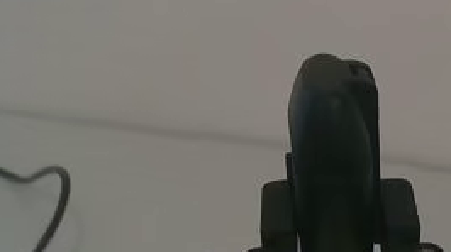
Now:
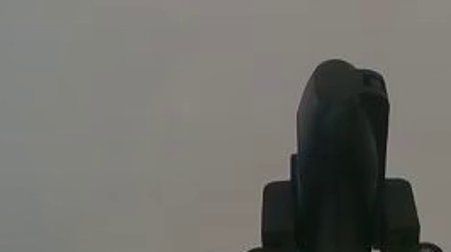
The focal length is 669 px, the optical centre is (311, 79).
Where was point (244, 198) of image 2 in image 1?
[152, 9]
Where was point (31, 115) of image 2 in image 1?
out of view
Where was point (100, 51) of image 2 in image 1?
out of view
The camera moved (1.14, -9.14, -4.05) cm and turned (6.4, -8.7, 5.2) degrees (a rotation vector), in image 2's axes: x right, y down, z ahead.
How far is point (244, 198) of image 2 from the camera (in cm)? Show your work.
Match in image 1: (152, 9)
Lens distortion: small
With the camera's turn undone = (152, 9) rotated by (-6.4, 8.7, -5.2) degrees = (255, 95)
Shift in y = 95 - 198 = -103 px
Pixels from centre = 95 - 79 = 16 px
Depth = (focal length × move down - pixels from centre × move ahead) / shift = (669 × (-9.14) - 16 × (-4.05)) / (-103) = (-6114.66 - (-64.8)) / (-103) = -6049.86 / (-103) = 58.7 cm
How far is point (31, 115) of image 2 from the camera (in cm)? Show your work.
Match in image 1: out of view, so can't triangulate
Depth ≈ 62.3 cm
